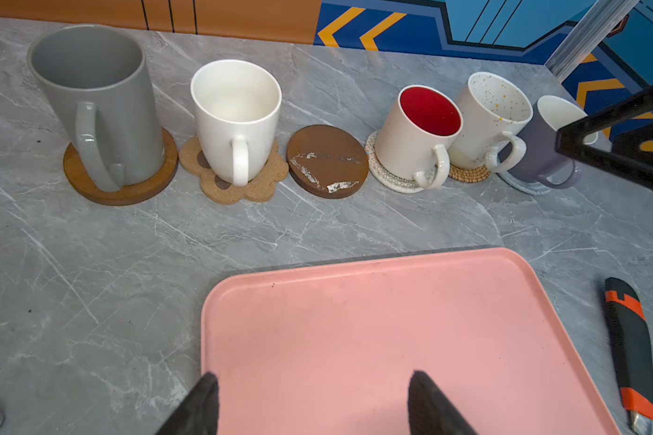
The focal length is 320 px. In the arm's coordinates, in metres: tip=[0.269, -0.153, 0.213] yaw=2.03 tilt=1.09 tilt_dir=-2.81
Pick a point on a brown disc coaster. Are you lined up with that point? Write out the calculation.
Brown disc coaster: pixel (134, 194)
Going straight down, the gripper lands at: (253, 426)
Gap right in the image ≈ -0.141 m
Gap up in the image ≈ 0.188 m
Image right, in the arm's axes = (cos(yaw), sin(yaw)) = (cos(2.03), sin(2.03)) = (-0.443, 0.896)
Image up, in the arm's axes = (-sin(yaw), cos(yaw)) = (-0.896, -0.443)
Move = gap right × image right + gap up × image up = -0.141 × (-0.443, 0.896) + 0.188 × (-0.896, -0.443) = (-0.106, -0.210) m
Target = tip + move = (0.269, -0.153) + (-0.106, -0.210) = (0.163, -0.363) m
Distance to move = √((-0.106)² + (-0.210)²) = 0.235 m
Lined up (within 0.02 m)? 0.235 ≥ 0.02, so no
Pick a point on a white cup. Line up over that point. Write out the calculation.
White cup: pixel (237, 94)
Going straight down, the gripper lands at: (253, 426)
Gap right in the image ≈ -0.052 m
Gap up in the image ≈ 0.271 m
Image right, in the arm's axes = (cos(yaw), sin(yaw)) = (cos(2.03), sin(2.03)) = (-0.443, 0.896)
Image up, in the arm's axes = (-sin(yaw), cos(yaw)) = (-0.896, -0.443)
Move = gap right × image right + gap up × image up = -0.052 × (-0.443, 0.896) + 0.271 × (-0.896, -0.443) = (-0.220, -0.167) m
Target = tip + move = (0.269, -0.153) + (-0.220, -0.167) = (0.049, -0.320) m
Distance to move = √((-0.220)² + (-0.167)²) = 0.276 m
Lined up before the move (within 0.02 m)? 0.276 ≥ 0.02, so no
